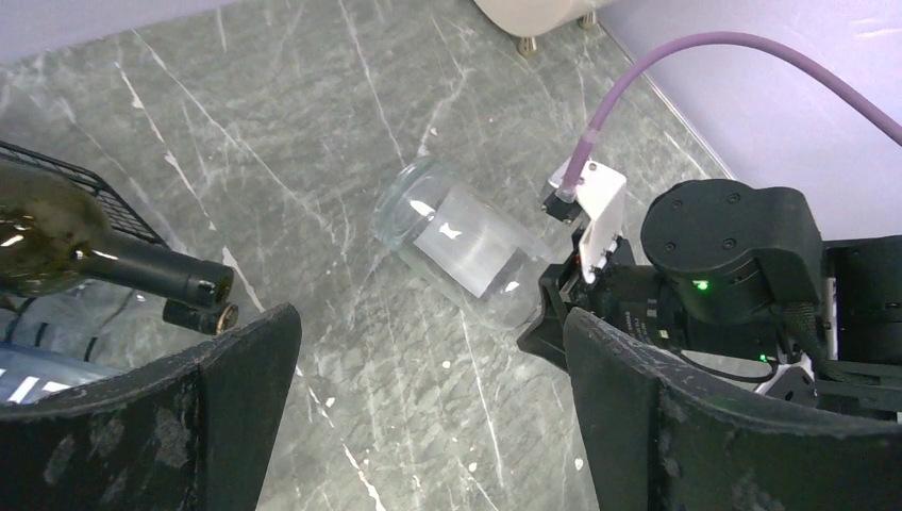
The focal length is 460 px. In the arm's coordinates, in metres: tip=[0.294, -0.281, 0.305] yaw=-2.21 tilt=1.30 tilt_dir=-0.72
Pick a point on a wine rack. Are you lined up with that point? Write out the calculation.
Wine rack: pixel (95, 183)
Spot straight below the gripper: (358, 401)
Gap right in the image ≈ -0.188 m
Gap up in the image ≈ 0.116 m
Image right, in the arm's axes = (cos(yaw), sin(yaw)) = (cos(-2.21), sin(-2.21)) = (-0.597, -0.803)
Image up, in the arm's axes = (-sin(yaw), cos(yaw)) = (0.803, -0.597)
Move = gap right × image right + gap up × image up = -0.188 × (-0.597, -0.803) + 0.116 × (0.803, -0.597) = (0.205, 0.082) m
Target = tip + move = (0.294, -0.281) + (0.205, 0.082) = (0.499, -0.199) m
Distance to move = √(0.205² + 0.082²) = 0.221 m
Lined up (within 0.02 m)? 0.221 ≥ 0.02, so no
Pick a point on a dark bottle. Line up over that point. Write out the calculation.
Dark bottle: pixel (64, 249)
Spot straight below the gripper: (358, 401)
Gap right in the image ≈ -0.181 m
Gap up in the image ≈ 0.060 m
Image right, in the arm's axes = (cos(yaw), sin(yaw)) = (cos(-2.21), sin(-2.21)) = (-0.597, -0.803)
Image up, in the arm's axes = (-sin(yaw), cos(yaw)) = (0.803, -0.597)
Move = gap right × image right + gap up × image up = -0.181 × (-0.597, -0.803) + 0.060 × (0.803, -0.597) = (0.156, 0.110) m
Target = tip + move = (0.294, -0.281) + (0.156, 0.110) = (0.450, -0.171) m
Distance to move = √(0.156² + 0.110²) = 0.191 m
Already lined up (within 0.02 m)? 0.191 ≥ 0.02, so no
